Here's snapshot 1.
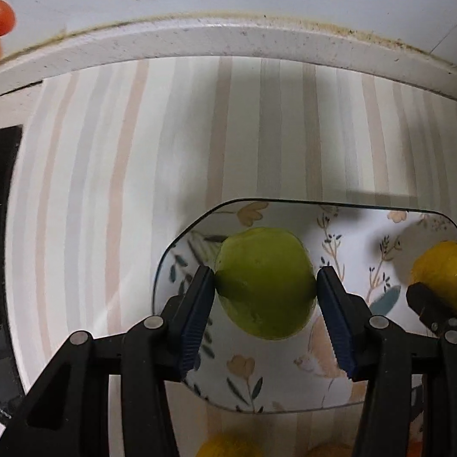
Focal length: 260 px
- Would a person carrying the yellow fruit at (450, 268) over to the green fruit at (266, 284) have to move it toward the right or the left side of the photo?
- Left
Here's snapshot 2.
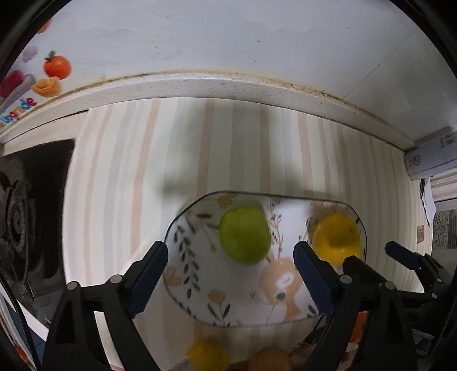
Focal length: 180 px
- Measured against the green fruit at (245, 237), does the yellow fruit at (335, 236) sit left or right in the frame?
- Right
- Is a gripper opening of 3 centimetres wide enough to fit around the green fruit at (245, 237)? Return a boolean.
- False
